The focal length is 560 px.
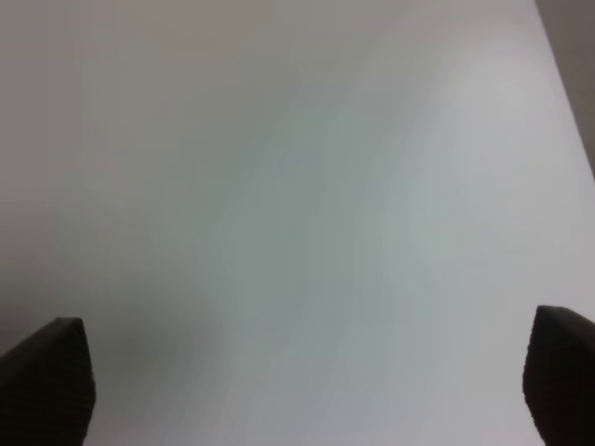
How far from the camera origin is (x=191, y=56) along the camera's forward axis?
0.498 meters

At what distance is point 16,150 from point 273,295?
0.228 m

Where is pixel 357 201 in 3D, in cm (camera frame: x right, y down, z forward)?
(4.6, -1.8, 44.5)

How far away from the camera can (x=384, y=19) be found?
0.542m

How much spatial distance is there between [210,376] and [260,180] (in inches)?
6.12

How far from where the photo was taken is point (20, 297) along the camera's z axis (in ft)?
1.259

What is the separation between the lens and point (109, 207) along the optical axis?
16.61 inches

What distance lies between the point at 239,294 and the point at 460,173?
208 mm

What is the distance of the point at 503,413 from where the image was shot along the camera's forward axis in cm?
37.9

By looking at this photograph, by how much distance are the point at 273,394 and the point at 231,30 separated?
1.068 feet

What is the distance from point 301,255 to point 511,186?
0.612 feet

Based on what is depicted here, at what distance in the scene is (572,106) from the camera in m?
0.515

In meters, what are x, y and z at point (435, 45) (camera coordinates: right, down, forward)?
(0.127, -0.167, 0.533)

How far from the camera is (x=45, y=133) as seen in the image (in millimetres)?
446

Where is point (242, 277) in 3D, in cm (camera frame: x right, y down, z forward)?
(-4.1, 3.8, 40.6)

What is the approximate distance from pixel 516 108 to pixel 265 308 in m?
0.292

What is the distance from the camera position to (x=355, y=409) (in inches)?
14.59

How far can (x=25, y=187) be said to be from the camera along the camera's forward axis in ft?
1.388
